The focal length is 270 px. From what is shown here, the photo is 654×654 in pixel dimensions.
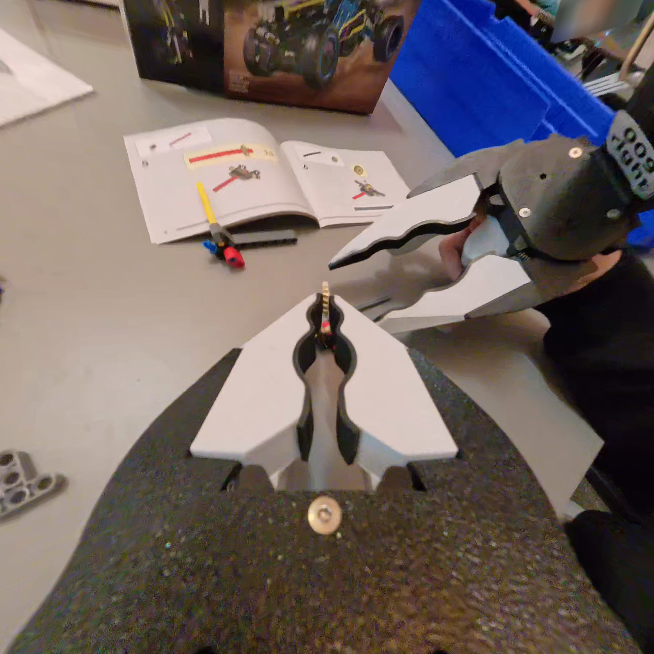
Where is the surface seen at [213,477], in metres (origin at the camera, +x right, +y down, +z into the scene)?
(-0.025, 0.032, 0.059)

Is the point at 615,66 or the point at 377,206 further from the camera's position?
the point at 615,66

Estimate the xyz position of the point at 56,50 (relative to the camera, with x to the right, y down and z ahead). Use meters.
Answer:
(-0.220, -0.225, 0.223)

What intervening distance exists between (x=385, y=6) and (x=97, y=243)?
0.330m

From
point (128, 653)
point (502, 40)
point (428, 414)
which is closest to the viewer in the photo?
point (128, 653)

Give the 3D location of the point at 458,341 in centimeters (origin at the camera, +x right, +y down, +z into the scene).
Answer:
(11.3, 1.2, 23.6)

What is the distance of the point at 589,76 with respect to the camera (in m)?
3.608

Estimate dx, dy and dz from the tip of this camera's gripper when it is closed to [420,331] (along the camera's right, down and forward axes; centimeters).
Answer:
(7.7, 1.8, 7.3)

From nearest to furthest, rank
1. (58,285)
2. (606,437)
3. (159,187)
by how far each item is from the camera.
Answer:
(58,285), (159,187), (606,437)

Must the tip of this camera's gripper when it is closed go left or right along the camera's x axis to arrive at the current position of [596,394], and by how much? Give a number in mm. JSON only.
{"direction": "right", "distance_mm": 230}

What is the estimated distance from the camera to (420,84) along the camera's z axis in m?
0.396

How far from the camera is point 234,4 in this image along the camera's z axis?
216mm

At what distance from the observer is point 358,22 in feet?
0.853

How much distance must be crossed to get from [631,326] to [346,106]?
0.355 m

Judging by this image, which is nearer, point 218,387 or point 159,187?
point 218,387

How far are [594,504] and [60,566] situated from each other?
14.49 inches

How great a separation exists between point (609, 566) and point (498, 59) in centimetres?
48.1

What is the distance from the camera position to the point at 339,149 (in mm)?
298

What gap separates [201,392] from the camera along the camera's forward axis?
7.9 centimetres

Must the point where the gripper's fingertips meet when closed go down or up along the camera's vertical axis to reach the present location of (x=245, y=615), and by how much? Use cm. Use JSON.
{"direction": "down", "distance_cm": 5.6}

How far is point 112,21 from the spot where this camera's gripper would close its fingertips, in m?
0.363

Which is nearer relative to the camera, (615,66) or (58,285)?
(58,285)

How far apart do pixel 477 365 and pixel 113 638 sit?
248mm

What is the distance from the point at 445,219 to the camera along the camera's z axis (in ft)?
0.546

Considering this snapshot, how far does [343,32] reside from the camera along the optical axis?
10.29 inches

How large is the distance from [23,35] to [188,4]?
13.7 centimetres

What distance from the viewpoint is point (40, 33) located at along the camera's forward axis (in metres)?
0.225
